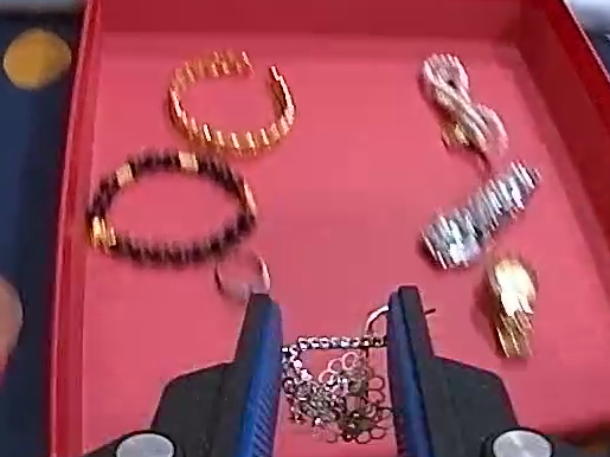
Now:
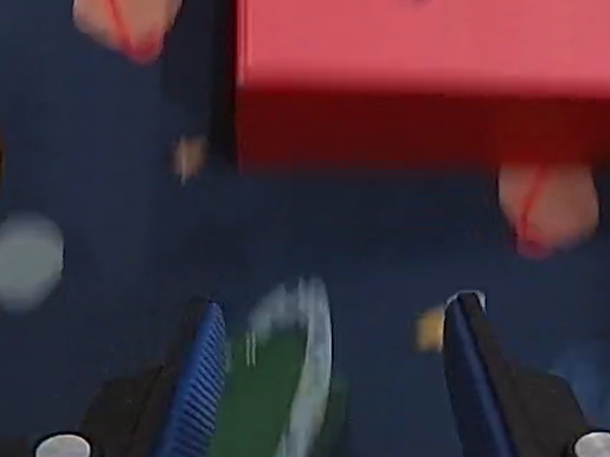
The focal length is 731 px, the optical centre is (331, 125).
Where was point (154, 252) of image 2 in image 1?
out of view
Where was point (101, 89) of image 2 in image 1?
out of view
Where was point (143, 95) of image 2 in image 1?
out of view
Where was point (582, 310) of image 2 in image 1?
out of view
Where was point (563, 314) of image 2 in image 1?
out of view
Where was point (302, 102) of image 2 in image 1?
out of view
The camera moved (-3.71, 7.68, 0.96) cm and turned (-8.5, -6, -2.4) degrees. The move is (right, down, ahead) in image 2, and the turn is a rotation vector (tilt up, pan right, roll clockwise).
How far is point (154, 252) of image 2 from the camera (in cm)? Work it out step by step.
Match in image 1: out of view, so can't triangulate
Estimated depth ≈ 20.6 cm
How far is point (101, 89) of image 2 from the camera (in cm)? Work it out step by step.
Match in image 1: out of view, so can't triangulate
Estimated depth ≈ 23.5 cm
